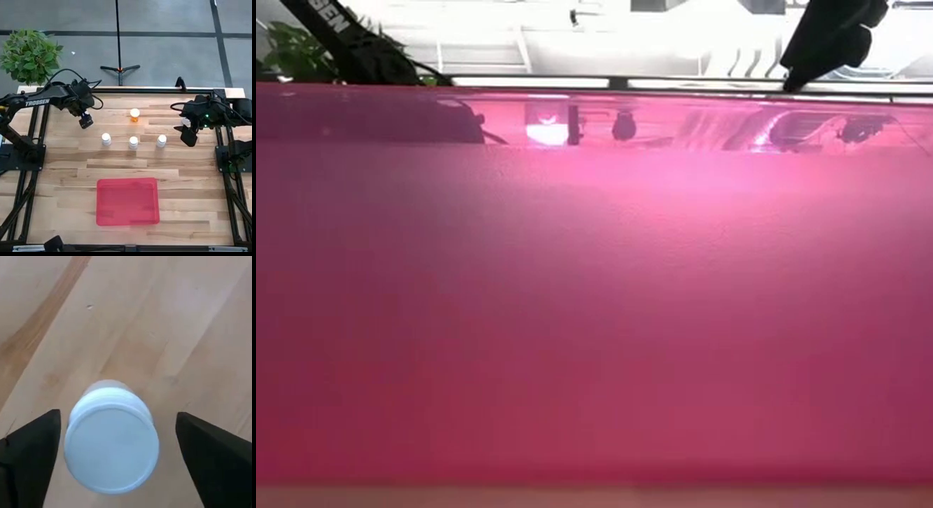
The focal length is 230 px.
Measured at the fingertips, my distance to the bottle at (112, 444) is 2.5cm.
